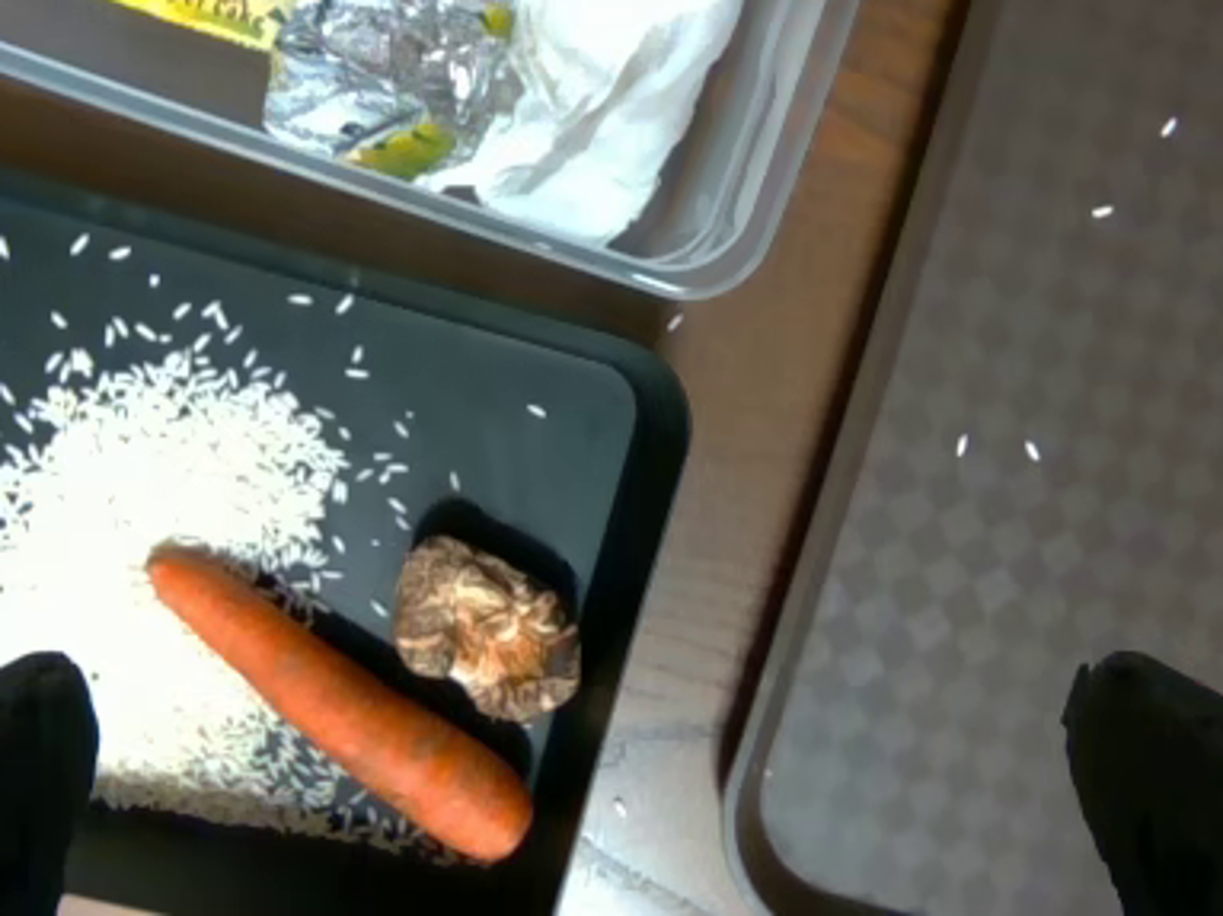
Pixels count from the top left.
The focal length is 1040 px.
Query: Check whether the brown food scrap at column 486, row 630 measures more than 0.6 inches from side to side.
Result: Yes.
